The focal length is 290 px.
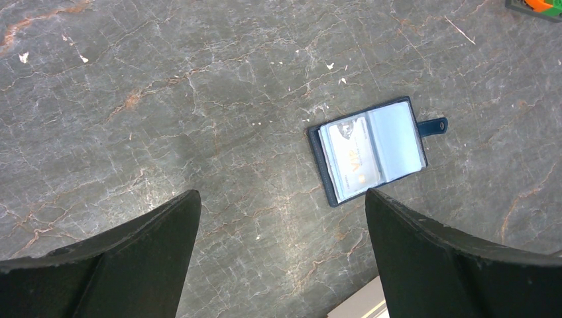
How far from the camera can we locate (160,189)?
299mm

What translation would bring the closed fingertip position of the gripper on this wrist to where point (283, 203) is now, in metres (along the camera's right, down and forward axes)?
(0.000, 0.033, 0.192)

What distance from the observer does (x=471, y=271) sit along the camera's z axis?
0.065 metres

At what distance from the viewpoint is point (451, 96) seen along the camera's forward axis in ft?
1.384

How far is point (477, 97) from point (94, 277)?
0.520 metres

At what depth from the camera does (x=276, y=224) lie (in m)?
0.338

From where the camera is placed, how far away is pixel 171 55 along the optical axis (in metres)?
0.302

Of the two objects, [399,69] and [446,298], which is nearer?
[446,298]

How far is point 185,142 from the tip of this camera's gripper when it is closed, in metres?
0.193

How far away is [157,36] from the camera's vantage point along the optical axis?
0.298 metres

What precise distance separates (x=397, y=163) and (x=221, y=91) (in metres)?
0.241

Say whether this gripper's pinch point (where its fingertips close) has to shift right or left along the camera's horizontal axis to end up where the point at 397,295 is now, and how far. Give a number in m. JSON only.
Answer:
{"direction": "right", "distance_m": 0.044}

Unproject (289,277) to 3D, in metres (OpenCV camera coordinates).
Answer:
(0.005, 0.141, 0.344)

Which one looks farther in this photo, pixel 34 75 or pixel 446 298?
pixel 34 75

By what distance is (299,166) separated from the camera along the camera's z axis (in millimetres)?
347

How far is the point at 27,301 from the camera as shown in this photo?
5.2 centimetres

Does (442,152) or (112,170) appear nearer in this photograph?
(112,170)

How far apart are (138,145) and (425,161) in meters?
0.354

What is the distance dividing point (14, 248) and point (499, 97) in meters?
0.647

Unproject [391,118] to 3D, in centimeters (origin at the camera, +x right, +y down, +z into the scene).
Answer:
(13.8, -5.5, 37.4)

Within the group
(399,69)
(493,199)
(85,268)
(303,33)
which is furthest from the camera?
(493,199)

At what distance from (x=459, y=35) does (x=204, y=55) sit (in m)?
0.376

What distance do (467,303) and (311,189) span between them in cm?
28.6

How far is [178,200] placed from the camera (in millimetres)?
124

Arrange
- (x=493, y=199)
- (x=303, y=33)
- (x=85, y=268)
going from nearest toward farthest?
(x=85, y=268) < (x=303, y=33) < (x=493, y=199)

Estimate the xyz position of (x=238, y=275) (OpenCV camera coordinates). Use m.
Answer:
(-0.054, 0.132, 0.324)

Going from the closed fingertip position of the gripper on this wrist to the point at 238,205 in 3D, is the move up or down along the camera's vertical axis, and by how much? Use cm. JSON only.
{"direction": "down", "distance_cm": 3.2}
